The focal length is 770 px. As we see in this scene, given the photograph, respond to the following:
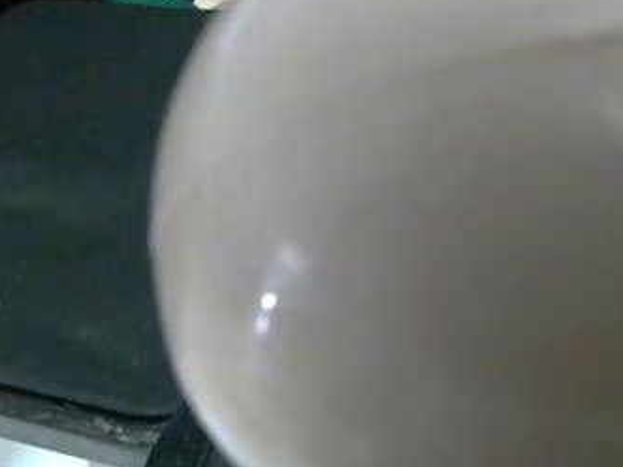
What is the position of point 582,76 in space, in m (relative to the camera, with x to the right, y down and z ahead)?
(0.020, -0.011, 0.054)

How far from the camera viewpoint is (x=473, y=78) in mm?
55

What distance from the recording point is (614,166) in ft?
0.172

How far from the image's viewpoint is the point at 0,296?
0.495 meters

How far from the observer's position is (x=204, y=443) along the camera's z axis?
0.068 m

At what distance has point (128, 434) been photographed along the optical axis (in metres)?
0.423

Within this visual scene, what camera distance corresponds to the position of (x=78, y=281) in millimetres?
492

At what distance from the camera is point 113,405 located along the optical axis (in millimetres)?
431

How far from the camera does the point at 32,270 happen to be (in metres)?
0.504

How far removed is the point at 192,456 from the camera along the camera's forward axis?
67 millimetres
